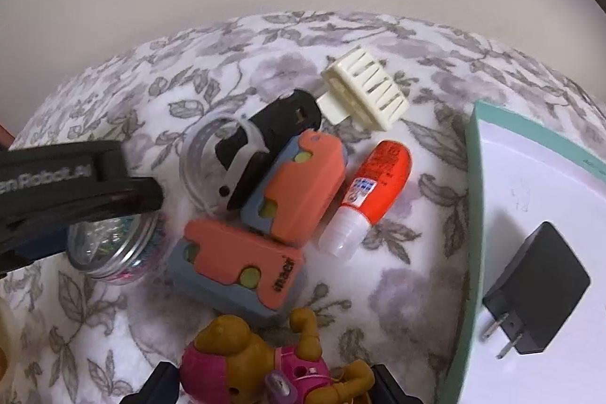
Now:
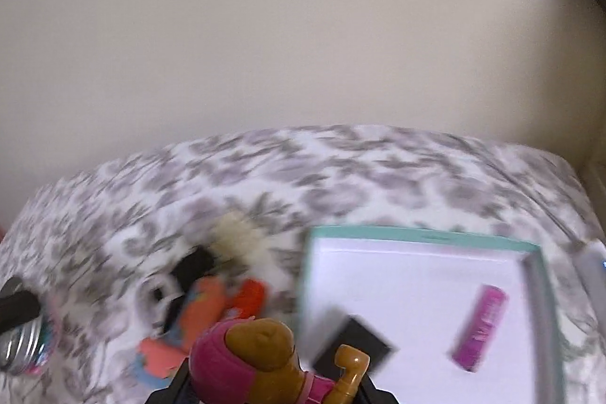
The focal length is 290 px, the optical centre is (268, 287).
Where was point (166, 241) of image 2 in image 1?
[233, 99]
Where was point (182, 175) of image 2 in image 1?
[255, 40]
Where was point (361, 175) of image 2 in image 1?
[492, 76]
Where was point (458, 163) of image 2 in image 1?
[580, 106]
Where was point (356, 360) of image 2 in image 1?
moved
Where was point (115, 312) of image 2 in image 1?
hidden
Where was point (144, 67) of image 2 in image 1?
out of view
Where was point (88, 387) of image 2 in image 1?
[90, 299]
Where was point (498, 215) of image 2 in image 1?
out of view
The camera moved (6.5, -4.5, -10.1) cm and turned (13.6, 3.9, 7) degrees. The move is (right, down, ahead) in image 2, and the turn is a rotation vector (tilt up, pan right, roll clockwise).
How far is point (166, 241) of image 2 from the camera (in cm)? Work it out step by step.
Match in image 1: (233, 99)
Lens distortion: too large to triangulate
Depth by eye: about 33.6 cm
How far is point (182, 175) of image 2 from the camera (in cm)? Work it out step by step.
Match in image 1: (255, 40)
Lens distortion: too large to triangulate
Depth by eye: about 39.7 cm
